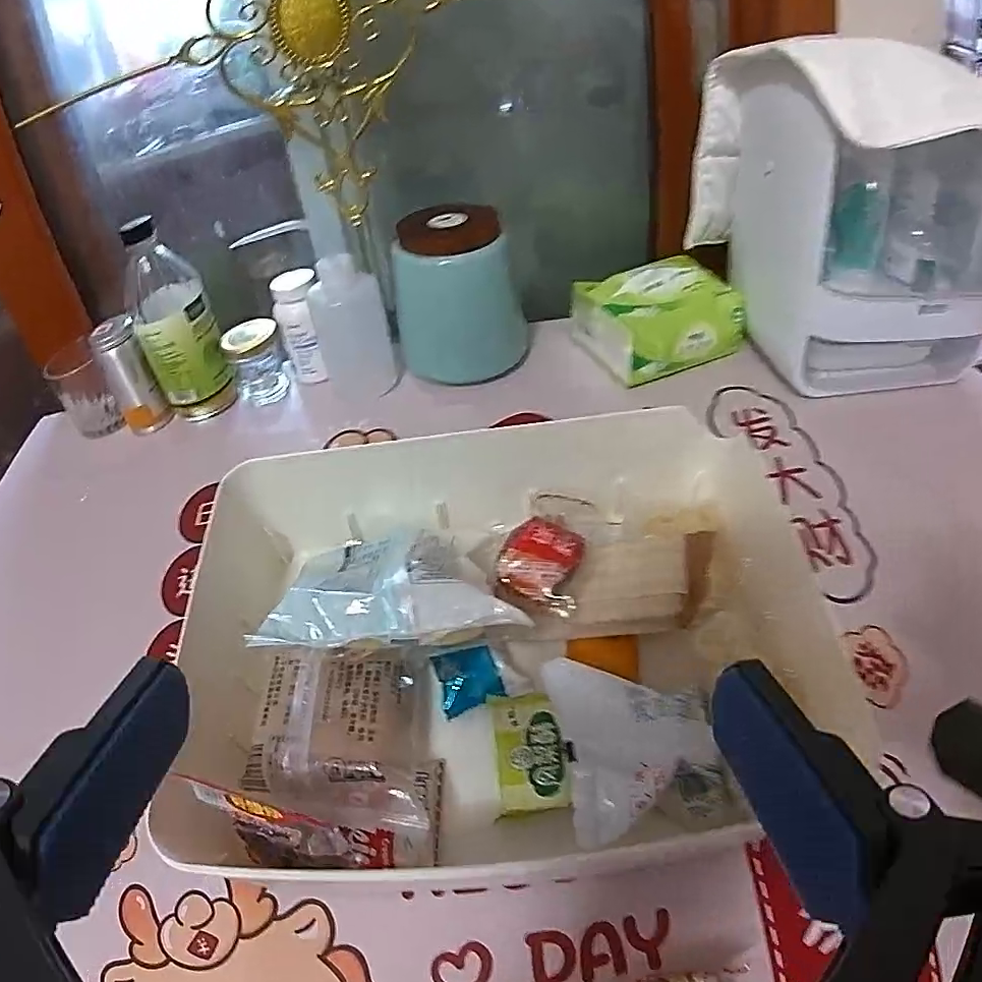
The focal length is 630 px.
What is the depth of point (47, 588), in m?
0.45
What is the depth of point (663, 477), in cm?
39.2
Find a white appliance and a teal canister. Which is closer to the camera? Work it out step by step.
White appliance: at (873, 171), depth ≈ 33.7 cm
Teal canister: at (460, 319), depth ≈ 49.9 cm
Comparison: 33.7 < 49.9
Answer: white appliance
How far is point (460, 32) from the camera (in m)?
0.43
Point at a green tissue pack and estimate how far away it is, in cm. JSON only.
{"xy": [658, 319], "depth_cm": 47.9}
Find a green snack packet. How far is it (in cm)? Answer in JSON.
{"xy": [534, 768], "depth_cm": 28.9}
